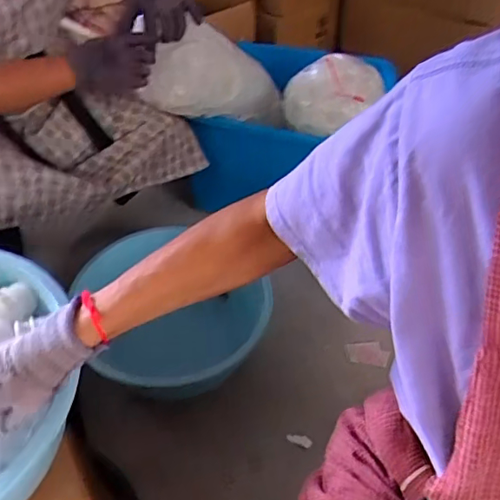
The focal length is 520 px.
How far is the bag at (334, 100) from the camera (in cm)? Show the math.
Edge pixels: (287, 124), (369, 64)
Real size ≈ 22.2 cm
Size in the image = √((369 - 287)² + (124 - 64)²) = 102 px
Distance from the camera = focal length × real size / size in the image = 520 × 22.2 / 102 = 113.2 cm
